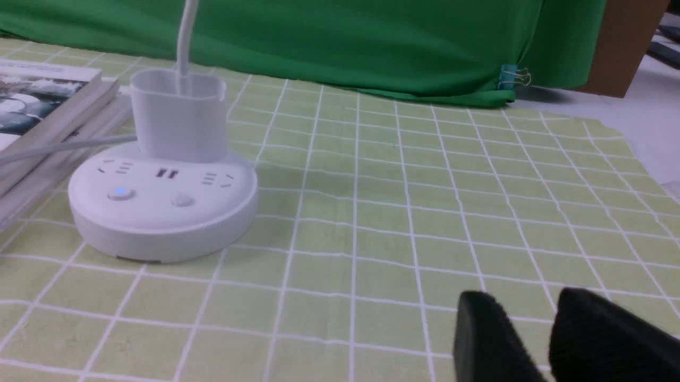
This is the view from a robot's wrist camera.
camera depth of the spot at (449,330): 0.31 meters
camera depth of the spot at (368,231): 0.39 meters
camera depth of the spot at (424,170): 0.48 meters
